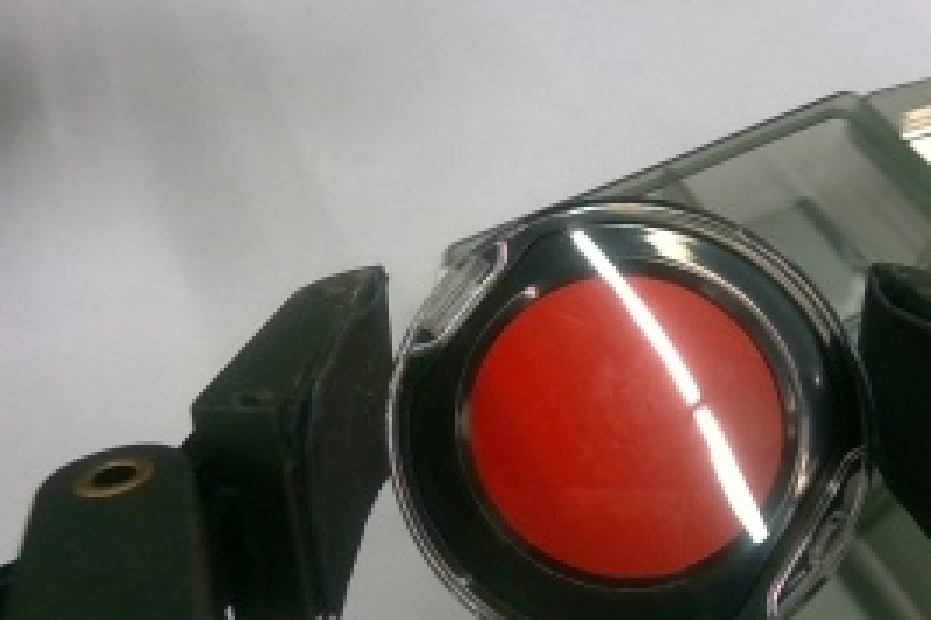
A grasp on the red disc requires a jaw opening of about 3.5 centimeters.
